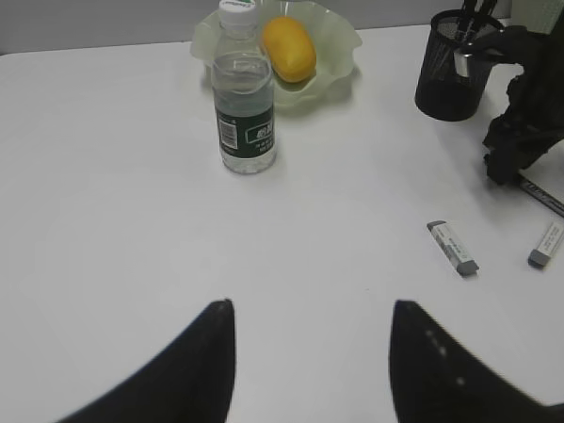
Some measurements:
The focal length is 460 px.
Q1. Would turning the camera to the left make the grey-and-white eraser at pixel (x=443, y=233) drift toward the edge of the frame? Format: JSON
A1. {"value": "yes"}

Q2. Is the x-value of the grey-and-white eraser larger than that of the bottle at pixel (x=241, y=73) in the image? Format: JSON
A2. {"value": "yes"}

